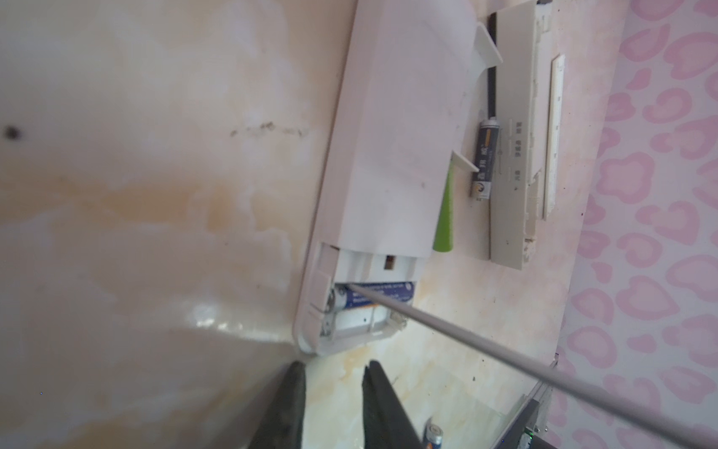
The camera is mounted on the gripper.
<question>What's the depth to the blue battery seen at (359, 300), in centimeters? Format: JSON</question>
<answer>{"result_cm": 9.6}</answer>
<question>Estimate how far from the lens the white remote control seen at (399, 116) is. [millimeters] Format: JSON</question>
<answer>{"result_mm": 89}</answer>
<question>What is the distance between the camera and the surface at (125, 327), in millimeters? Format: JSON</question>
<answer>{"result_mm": 57}</answer>
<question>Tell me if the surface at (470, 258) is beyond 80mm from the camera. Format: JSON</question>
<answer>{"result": true}</answer>
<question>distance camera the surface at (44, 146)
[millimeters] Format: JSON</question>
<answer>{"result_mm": 44}</answer>
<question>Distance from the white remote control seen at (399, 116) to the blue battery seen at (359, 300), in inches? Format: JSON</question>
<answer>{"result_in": 2.3}</answer>
